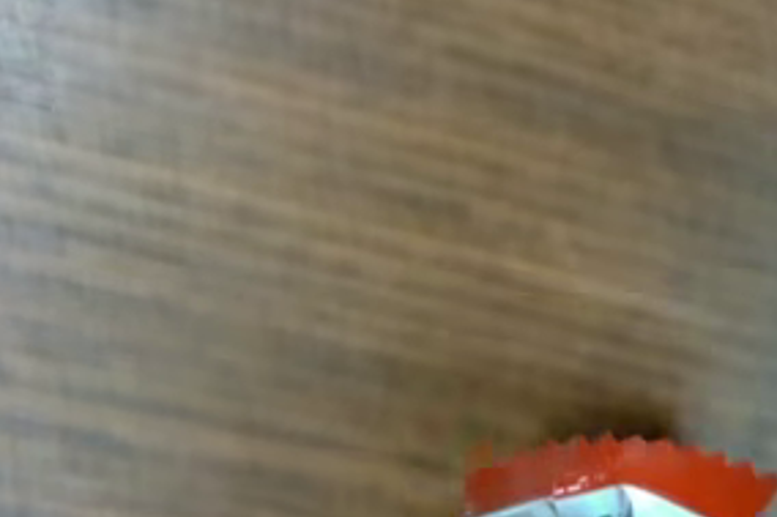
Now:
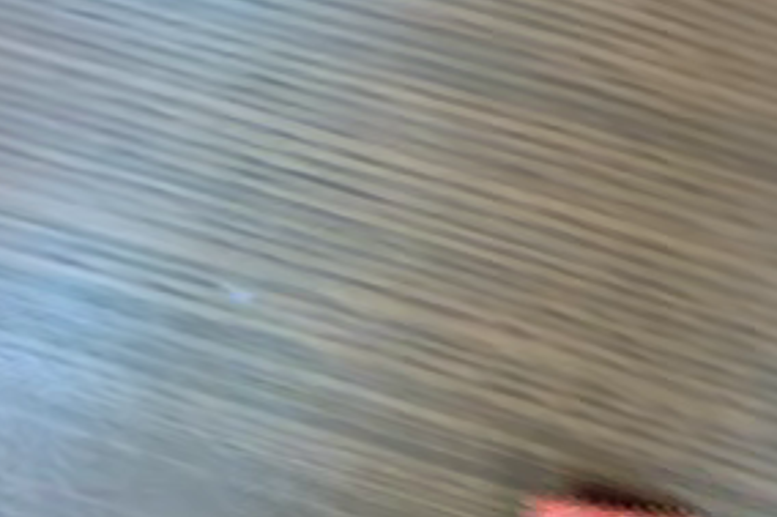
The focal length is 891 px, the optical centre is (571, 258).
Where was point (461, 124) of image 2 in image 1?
[336, 133]
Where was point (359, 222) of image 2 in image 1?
[161, 303]
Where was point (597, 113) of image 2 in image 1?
[554, 112]
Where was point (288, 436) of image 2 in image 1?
out of view
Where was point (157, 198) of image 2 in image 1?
out of view
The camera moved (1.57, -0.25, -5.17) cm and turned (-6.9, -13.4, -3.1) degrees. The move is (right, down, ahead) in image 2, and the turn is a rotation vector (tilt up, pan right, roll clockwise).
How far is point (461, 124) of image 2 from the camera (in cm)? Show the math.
Match in image 1: (336, 133)
Lens distortion: small
With the camera's turn undone = (336, 133) rotated by (6.9, 13.4, 3.1) degrees = (557, 20)
Disparity in y = 20 - 124 = -104 px
Pixels from centre = 20 - 258 = -238 px
Depth = (focal length · move down - pixels from centre · move ahead) / disparity = (891 · (-0.25) - (-238) · (-5.17)) / (-104) = (-222.75 - 1230.46) / (-104) = -1453.21 / (-104) = 14.0 cm
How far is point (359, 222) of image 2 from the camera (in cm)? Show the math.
Match in image 1: (161, 303)
Lens distortion: small
With the camera's turn undone = (161, 303) rotated by (6.9, 13.4, 3.1) degrees = (393, 180)
Disparity in y = 180 - 222 = -42 px
Pixels from centre = 180 - 258 = -78 px
Depth = (focal length · move down - pixels from centre · move ahead) / disparity = (891 · (-0.25) - (-78) · (-5.17)) / (-42) = (-222.75 - 403.26) / (-42) = -626.01 / (-42) = 14.9 cm
